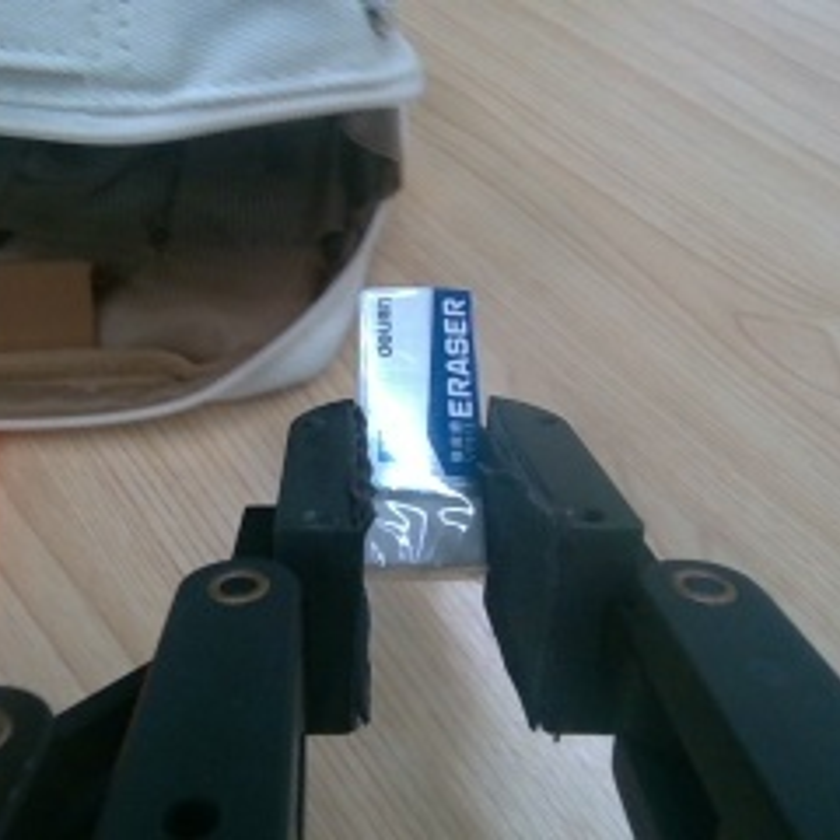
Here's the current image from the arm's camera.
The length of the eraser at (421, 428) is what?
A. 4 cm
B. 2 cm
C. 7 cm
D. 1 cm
A.
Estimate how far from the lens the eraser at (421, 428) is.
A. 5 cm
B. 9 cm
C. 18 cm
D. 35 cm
B.
